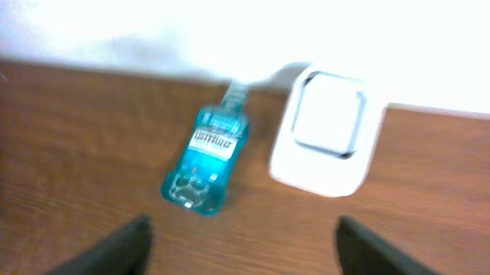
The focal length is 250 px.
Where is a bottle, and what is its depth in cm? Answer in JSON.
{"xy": [194, 184], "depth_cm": 29.6}
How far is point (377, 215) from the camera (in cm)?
29.0
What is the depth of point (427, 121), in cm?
32.8
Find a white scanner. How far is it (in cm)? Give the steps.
Position in the image: (334, 111)
Opposite edges: (311, 191), (346, 73)
Size in the image = sqrt((346 - 311)^2 + (191 - 73)^2) = 123 px
Actual size ≈ 14.3 cm
Distance from the camera = focal length * actual size / size in the image = 250 * 14.3 / 123 = 29.1 cm
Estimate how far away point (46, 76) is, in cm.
46.5
